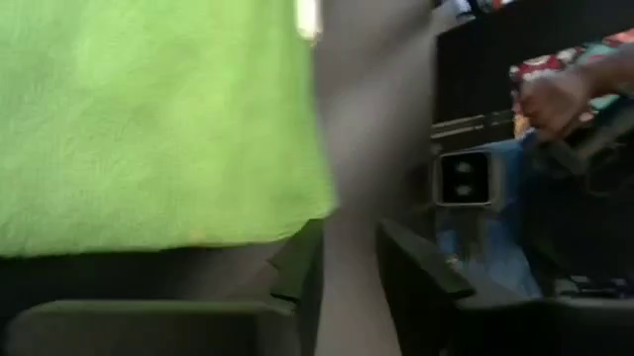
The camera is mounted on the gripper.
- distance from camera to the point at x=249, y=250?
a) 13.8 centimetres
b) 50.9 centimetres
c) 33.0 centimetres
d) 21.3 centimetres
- a)
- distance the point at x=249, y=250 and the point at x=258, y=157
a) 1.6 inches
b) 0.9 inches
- a)
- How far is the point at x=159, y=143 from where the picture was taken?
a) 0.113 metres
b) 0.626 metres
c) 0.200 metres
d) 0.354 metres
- a)
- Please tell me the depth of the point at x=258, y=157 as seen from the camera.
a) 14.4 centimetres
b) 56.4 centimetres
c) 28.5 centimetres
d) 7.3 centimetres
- a)
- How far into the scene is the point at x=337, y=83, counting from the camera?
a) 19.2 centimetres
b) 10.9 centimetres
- a)
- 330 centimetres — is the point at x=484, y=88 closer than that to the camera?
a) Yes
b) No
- a)
